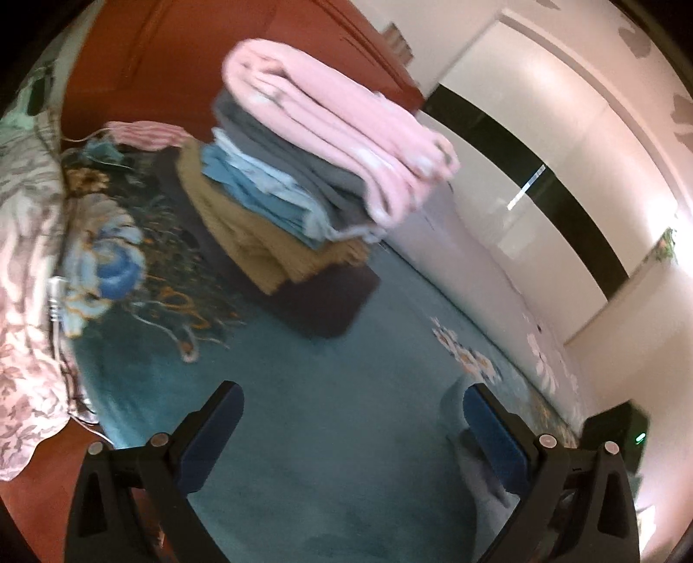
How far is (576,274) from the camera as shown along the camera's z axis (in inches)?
57.81

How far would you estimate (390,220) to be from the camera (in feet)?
0.78

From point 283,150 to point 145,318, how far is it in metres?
0.21

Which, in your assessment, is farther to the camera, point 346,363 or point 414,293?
point 414,293

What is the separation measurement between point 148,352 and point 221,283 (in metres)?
0.13

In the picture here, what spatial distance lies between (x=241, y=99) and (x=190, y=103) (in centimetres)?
44.2

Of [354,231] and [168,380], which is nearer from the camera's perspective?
[168,380]

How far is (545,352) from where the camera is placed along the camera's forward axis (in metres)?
0.79

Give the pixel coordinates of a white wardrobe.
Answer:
[563,152]

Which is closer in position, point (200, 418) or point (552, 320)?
point (200, 418)

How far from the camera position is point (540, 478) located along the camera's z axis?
0.149ft

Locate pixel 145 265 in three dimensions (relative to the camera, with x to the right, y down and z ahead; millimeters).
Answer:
(-230, -45, 231)

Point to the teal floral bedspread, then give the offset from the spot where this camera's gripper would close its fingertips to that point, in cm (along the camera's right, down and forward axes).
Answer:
(329, 416), offset (-2.1, 8.0, 12.8)

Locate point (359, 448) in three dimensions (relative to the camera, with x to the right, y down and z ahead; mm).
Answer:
(9, 149, 249)

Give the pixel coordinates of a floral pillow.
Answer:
(26, 260)

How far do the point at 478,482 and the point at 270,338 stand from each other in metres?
0.35

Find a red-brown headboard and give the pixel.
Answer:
[182, 56]

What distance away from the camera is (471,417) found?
9.8 centimetres

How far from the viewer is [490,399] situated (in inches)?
3.55

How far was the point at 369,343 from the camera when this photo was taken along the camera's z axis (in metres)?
0.38

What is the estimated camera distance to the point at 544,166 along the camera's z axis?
1312 millimetres
